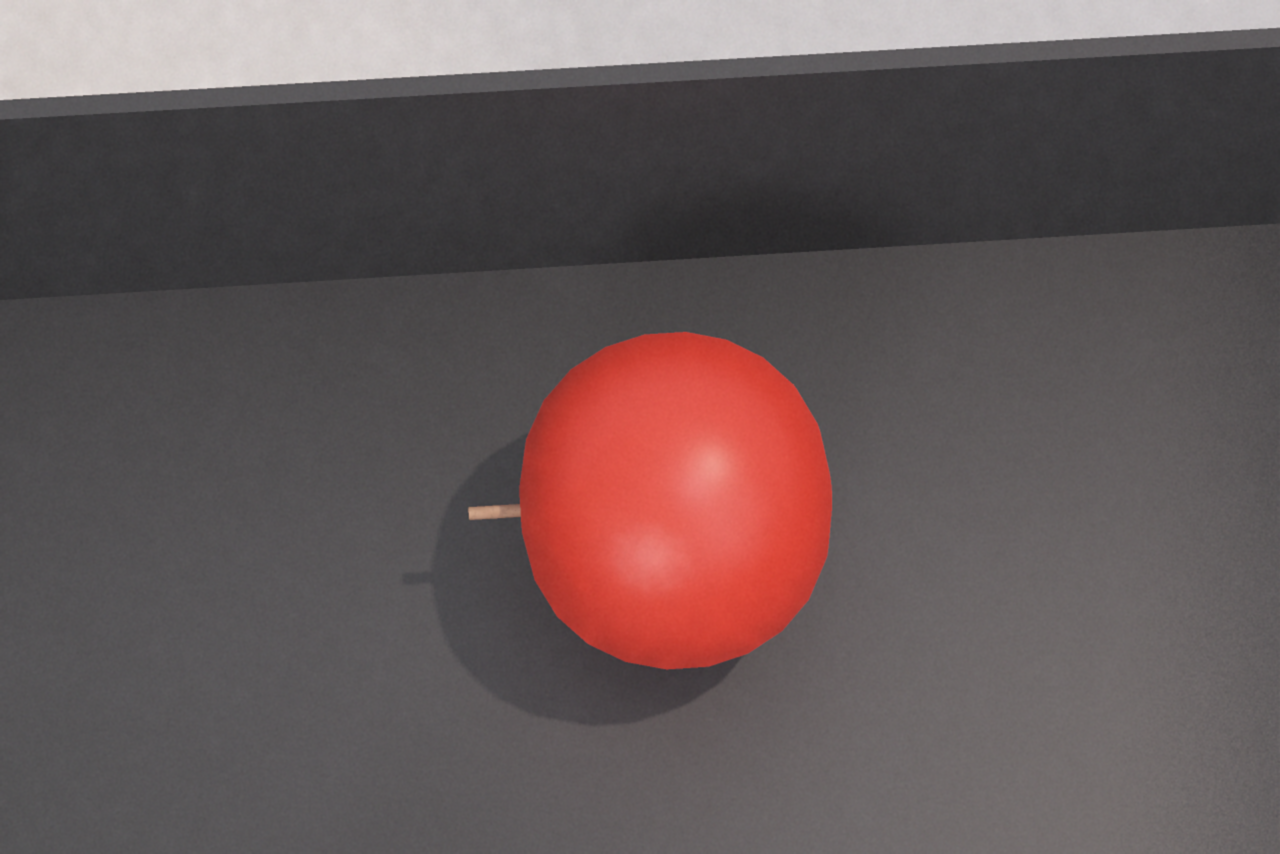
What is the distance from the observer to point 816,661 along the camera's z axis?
413 millimetres

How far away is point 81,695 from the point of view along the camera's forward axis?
1.343ft

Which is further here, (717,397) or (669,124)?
(669,124)

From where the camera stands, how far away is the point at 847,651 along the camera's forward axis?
16.30 inches

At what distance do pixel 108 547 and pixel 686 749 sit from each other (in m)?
0.129

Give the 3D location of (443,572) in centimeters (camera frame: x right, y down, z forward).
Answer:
(-4.1, 3.1, 42.1)

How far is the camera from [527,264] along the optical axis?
0.448 metres

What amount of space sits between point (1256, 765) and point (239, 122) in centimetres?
24.0

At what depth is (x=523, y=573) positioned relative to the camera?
421mm

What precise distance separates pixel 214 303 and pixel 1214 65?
0.717ft

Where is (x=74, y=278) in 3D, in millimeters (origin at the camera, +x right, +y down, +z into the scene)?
(-124, -33, 439)

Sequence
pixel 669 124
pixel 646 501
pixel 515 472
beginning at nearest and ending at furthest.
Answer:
pixel 646 501 → pixel 669 124 → pixel 515 472

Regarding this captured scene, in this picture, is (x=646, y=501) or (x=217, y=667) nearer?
(x=646, y=501)

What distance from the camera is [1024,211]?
0.442 metres

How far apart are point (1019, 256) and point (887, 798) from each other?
0.422 ft

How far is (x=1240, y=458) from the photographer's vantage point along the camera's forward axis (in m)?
0.432

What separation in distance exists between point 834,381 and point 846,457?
0.018 metres

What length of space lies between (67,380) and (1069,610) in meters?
0.221

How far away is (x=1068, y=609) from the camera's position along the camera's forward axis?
0.418 meters

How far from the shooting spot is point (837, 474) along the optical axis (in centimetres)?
43.0

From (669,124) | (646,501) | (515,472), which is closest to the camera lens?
(646,501)

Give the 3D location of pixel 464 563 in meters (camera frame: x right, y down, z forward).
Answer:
(-0.037, 0.029, 0.421)
